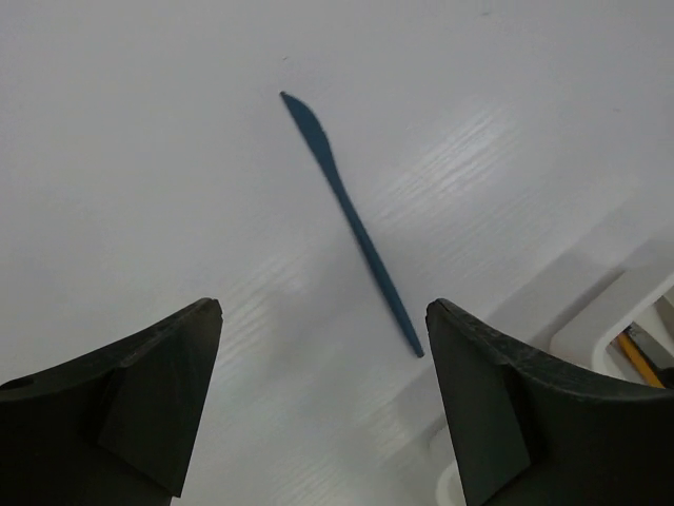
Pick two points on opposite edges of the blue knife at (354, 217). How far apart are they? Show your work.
Actual size ≈ 18.1 cm
Edges: (294, 97), (423, 353)
Size in the image = √((423 - 294)² + (353 - 97)²) = 287 px
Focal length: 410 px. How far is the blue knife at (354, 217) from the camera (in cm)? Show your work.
Depth = focal length · actual size / size in the image = 410 · 18.1 / 287 = 25.9 cm
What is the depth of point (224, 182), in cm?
26.1
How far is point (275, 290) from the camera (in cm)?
25.7
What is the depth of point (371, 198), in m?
0.262
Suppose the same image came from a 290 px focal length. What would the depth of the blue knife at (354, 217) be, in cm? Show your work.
Depth = focal length · actual size / size in the image = 290 · 18.1 / 287 = 18.3 cm
